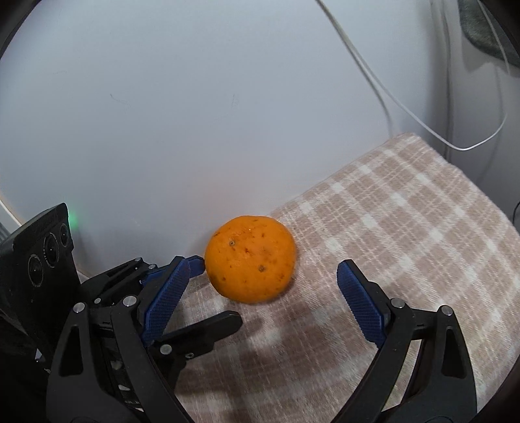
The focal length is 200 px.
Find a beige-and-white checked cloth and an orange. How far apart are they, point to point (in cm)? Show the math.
Beige-and-white checked cloth: pixel (418, 228), depth: about 12.6 cm
Orange: pixel (250, 257), depth: about 12.9 cm
Offset in the image plane: about 13.7 cm
Depth offset = 12.9 - 12.6 = 0.3 cm
Distance = sqrt(offset in the image plane^2 + depth offset^2) = sqrt(13.7^2 + 0.3^2) = 13.7 cm
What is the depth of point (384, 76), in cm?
15.0
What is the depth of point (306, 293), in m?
0.142
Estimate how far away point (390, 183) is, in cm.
16.4
